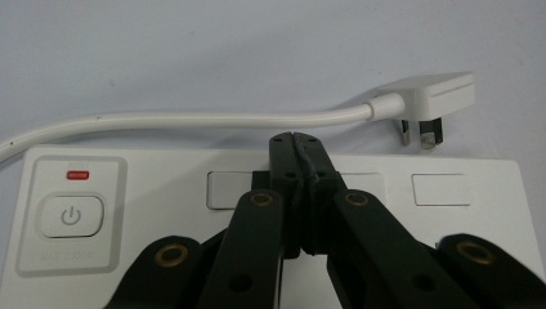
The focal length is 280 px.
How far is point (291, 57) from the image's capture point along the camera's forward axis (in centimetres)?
15.4

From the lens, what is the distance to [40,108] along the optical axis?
122 mm

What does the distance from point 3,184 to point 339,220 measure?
0.435 ft

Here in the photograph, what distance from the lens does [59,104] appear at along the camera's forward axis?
0.124 meters

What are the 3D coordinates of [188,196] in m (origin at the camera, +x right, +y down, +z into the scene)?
(-0.031, 0.015, 0.102)

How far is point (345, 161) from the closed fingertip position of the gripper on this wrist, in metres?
0.022

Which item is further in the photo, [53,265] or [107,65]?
[107,65]

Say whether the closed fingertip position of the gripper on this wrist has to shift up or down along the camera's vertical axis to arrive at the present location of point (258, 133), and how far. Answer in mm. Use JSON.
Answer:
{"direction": "up", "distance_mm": 18}

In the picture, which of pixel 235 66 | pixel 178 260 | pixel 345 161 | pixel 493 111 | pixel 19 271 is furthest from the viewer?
pixel 493 111

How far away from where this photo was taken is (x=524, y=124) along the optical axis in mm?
178

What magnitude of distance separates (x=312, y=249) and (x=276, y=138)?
0.041 meters

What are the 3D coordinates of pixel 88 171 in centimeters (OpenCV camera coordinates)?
(-6.4, 0.6, 9.6)

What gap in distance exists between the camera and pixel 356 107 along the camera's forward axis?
0.432ft

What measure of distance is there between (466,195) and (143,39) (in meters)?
0.171

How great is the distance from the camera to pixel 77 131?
0.117 metres

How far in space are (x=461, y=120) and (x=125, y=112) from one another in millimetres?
184

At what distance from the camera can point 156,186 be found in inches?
3.97

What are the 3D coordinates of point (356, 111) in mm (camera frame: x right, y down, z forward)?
(39, -20, 130)

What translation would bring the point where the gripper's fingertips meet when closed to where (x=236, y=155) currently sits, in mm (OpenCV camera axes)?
(-24, -7, -4)

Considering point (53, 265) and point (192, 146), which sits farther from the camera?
point (192, 146)

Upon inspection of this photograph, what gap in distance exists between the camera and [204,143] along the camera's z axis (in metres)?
0.135

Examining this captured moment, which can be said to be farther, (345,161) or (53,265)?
(345,161)

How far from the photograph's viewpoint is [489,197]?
0.129m

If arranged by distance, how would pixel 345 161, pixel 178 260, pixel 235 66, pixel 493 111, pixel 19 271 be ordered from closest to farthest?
pixel 178 260 < pixel 19 271 < pixel 345 161 < pixel 235 66 < pixel 493 111

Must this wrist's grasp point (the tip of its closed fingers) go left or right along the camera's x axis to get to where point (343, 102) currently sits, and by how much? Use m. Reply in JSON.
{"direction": "right", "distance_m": 0.029}

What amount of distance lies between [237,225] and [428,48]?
6.90 inches

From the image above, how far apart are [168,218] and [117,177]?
2.3 centimetres
